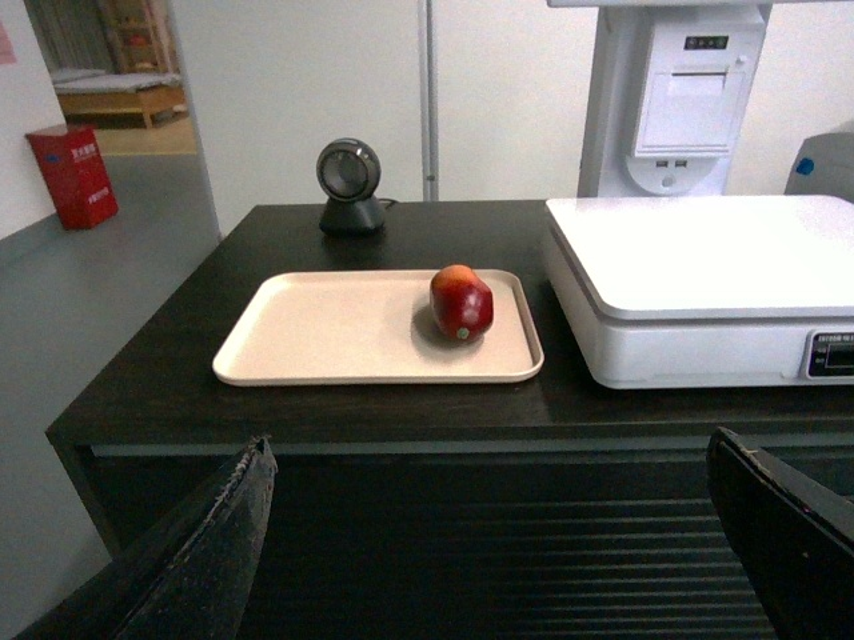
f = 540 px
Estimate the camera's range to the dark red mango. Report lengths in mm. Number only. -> 499
